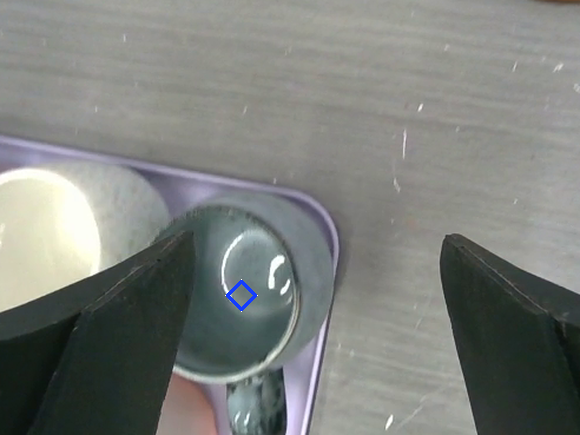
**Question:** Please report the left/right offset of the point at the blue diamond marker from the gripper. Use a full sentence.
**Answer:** Laterally, the point at the blue diamond marker lies away from the gripper tips by 1.9 inches to the left.

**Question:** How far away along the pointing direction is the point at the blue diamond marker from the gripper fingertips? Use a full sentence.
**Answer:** Measured along the approach axis, the fingertips are short of the point at the blue diamond marker by 2.1 inches.

